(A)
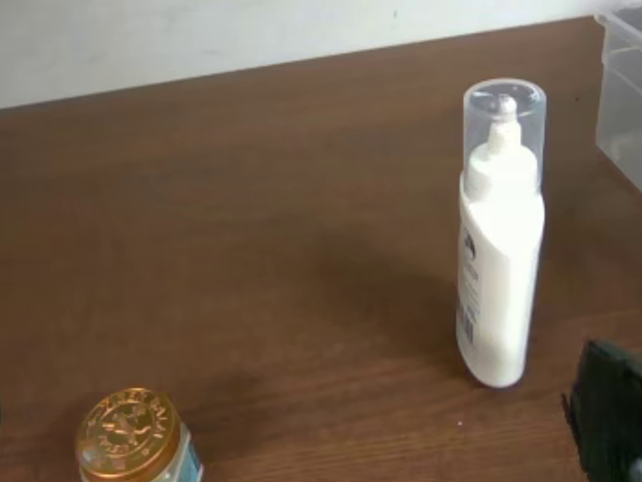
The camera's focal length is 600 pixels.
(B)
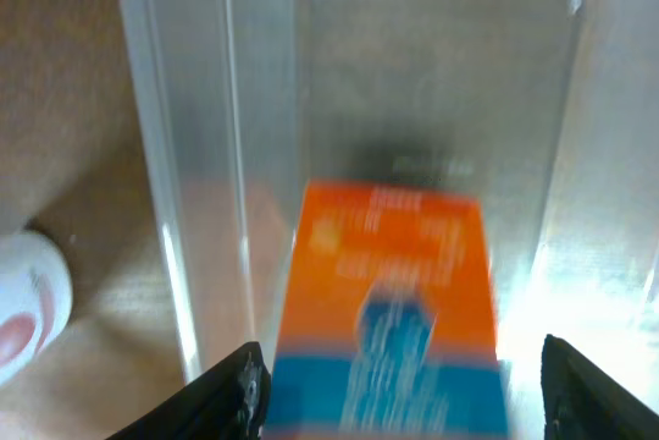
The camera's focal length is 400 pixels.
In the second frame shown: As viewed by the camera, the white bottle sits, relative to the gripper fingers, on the left.
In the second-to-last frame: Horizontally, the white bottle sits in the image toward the right.
